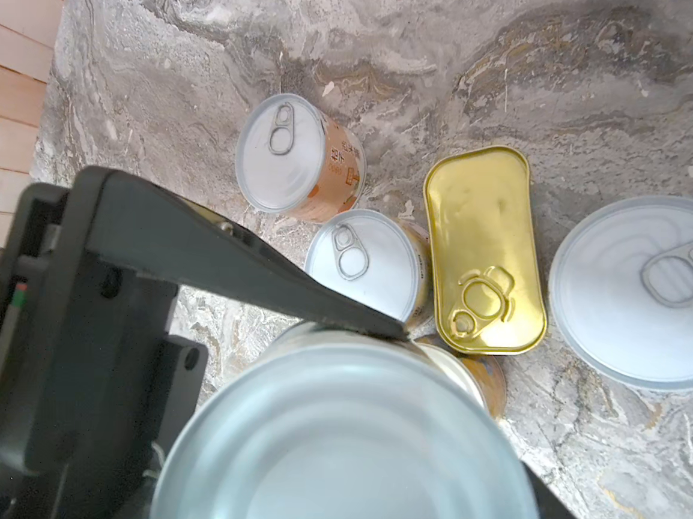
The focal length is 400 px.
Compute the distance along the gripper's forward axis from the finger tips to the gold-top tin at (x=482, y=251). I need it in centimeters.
approx. 13 cm
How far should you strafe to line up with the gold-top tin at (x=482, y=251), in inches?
3 in right
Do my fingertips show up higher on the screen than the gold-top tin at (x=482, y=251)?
no
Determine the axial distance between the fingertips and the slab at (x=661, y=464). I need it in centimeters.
approx. 8 cm
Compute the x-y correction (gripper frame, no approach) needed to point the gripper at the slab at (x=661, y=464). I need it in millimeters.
171 mm right; 97 mm down
